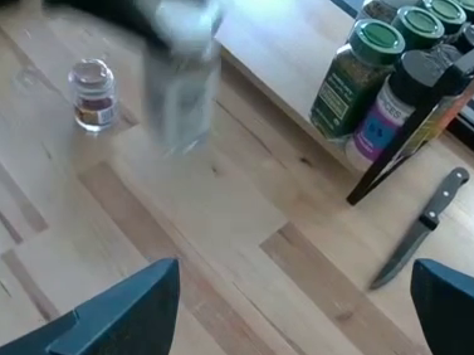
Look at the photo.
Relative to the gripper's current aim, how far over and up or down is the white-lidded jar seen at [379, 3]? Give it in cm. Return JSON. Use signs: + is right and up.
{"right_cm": 11, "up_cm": 10}
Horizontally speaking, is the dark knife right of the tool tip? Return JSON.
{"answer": true}
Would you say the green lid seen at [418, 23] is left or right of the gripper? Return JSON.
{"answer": "right"}
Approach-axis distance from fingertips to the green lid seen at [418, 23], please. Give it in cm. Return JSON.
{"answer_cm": 29}
